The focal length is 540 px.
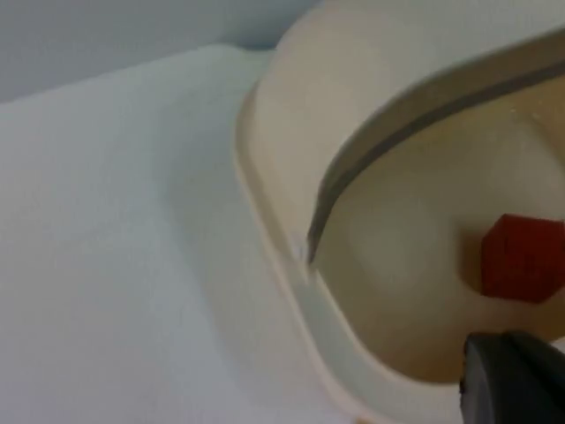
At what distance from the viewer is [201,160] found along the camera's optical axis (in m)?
0.509

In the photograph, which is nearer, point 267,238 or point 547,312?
point 267,238

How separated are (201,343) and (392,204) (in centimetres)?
20.6

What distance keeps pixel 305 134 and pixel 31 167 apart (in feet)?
1.136

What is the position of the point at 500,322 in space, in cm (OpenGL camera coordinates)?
(17.2, -8.1, -43.8)

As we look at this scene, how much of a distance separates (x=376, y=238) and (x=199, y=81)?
243mm

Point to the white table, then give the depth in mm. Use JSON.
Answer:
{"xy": [116, 248], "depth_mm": 467}

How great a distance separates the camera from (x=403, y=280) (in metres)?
0.456

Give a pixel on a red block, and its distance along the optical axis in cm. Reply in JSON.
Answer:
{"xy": [521, 258], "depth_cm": 40.8}

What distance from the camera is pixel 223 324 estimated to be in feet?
1.434

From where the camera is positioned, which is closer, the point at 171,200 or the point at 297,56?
the point at 297,56

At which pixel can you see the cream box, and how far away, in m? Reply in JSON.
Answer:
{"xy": [291, 266], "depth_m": 0.313}

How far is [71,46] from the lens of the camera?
504mm

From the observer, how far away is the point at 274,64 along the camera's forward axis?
28.9 cm

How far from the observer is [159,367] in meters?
0.421

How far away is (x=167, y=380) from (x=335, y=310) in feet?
0.580

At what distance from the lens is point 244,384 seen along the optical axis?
1.364ft

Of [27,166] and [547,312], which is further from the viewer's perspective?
[27,166]

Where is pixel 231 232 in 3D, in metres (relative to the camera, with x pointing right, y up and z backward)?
(-0.048, -0.010, -0.475)

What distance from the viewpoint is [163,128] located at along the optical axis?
526 mm
